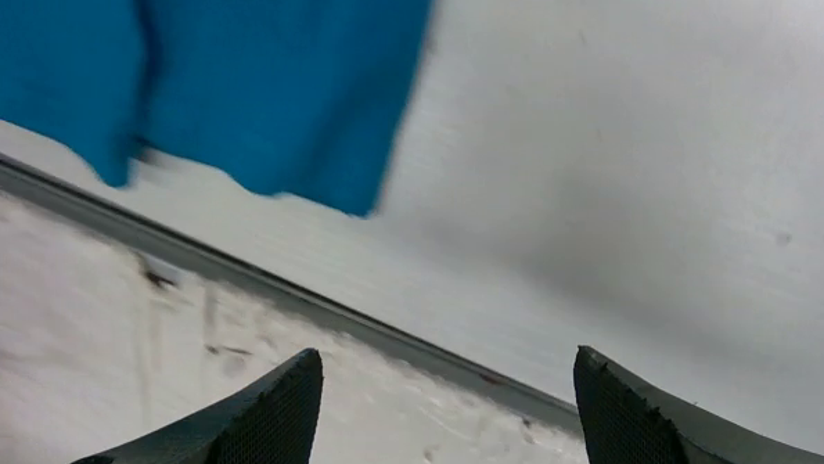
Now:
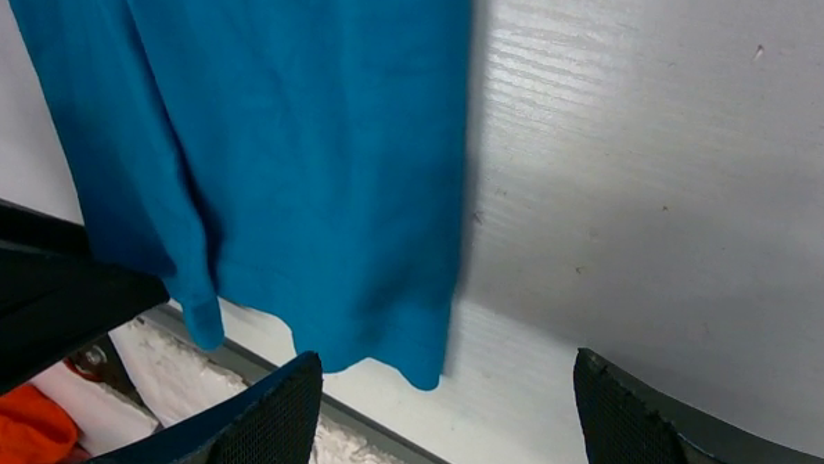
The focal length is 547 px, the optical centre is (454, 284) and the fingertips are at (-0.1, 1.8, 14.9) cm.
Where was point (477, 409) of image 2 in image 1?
[402, 243]
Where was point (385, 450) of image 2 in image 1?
[293, 309]
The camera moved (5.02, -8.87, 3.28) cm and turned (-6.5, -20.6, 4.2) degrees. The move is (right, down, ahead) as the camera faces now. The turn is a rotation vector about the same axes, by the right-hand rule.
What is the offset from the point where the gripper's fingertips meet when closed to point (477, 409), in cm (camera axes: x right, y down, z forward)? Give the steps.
Same point in image 1: (402, 243)
Lens distortion: small
Without the rotation = (402, 243) rotated by (6.5, 20.6, -4.2) degrees = (598, 174)
Shift in y = 174 - 409 = -235 px
Pixels from centre = 174 - 284 = -110 px
Depth = (focal length * move down - pixels from centre * move ahead) / shift = (547 * (-8.87) - (-110) * 3.28) / (-235) = (-4851.89 - (-360.8)) / (-235) = -4491.09 / (-235) = 19.1 cm
Right of the camera = (x - centre x) * depth / focal length = (477 - 454) * 19.1 / 547 = 0.8 cm
Down from the camera = (y - centre y) * depth / focal length = (409 - 284) * 19.1 / 547 = 4.4 cm
Offset = (right, down, depth) - fingertips = (0.8, 4.4, 19.1) - (-0.1, 1.8, 14.9) = (0.9, 2.6, 4.2) cm
Between the fingers? no
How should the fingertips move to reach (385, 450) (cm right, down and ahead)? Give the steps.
Same point in image 1: (293, 309)
Lens distortion: small
Without the rotation = (293, 309) rotated by (6.5, 20.6, -4.2) degrees = (494, 251)
Shift in y = 251 - 450 = -199 px
Pixels from centre = 251 - 284 = -33 px
Depth = (focal length * move down - pixels from centre * move ahead) / shift = (547 * (-8.87) - (-33) * 3.28) / (-199) = (-4851.89 - (-108.24)) / (-199) = -4743.65 / (-199) = 23.8 cm
Right of the camera = (x - centre x) * depth / focal length = (385 - 454) * 23.8 / 547 = -3.0 cm
Down from the camera = (y - centre y) * depth / focal length = (450 - 284) * 23.8 / 547 = 7.2 cm
Offset = (right, down, depth) - fingertips = (-3.0, 7.2, 23.8) - (-0.1, 1.8, 14.9) = (-2.9, 5.4, 8.9) cm
Between the fingers? no
